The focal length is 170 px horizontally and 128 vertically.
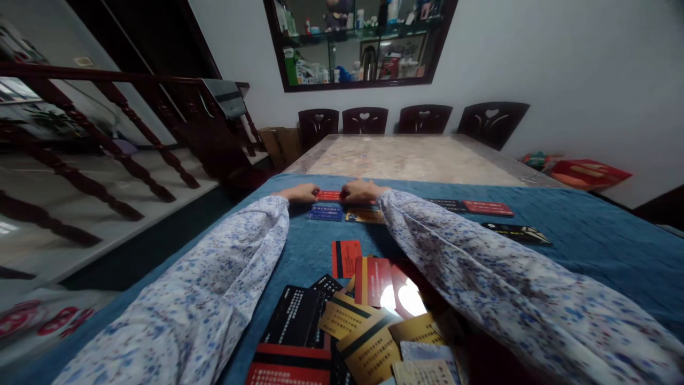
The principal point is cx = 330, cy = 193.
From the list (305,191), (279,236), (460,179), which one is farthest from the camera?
(460,179)

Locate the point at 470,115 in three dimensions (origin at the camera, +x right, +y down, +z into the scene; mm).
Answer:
(1177, -865, 1407)

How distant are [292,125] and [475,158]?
1.708 meters

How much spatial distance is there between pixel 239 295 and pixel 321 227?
0.199 meters

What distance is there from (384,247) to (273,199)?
0.240 metres

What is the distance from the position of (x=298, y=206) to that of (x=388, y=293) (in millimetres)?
289

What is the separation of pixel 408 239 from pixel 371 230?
10.7 cm

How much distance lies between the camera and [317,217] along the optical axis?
39.6cm

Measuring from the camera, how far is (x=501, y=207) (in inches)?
15.94

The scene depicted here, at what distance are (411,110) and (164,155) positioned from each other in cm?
193.8

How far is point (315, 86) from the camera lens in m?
1.571

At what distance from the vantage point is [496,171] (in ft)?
2.000

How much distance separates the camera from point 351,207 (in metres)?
0.419

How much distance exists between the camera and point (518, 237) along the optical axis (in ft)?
1.076

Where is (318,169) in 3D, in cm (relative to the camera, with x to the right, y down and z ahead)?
(-4.3, -12.5, 67.4)

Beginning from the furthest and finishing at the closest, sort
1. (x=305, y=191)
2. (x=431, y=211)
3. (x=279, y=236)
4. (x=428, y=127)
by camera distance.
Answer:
(x=428, y=127) > (x=305, y=191) > (x=279, y=236) > (x=431, y=211)

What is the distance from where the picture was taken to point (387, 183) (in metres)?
0.542

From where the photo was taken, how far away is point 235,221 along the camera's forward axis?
0.787 feet

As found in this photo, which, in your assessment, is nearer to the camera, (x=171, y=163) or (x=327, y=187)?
(x=327, y=187)

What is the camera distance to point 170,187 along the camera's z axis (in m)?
1.460

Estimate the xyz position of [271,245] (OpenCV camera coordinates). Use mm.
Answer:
(-94, 112, 271)

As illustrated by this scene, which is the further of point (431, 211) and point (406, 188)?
point (406, 188)

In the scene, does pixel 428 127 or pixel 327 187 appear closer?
pixel 327 187
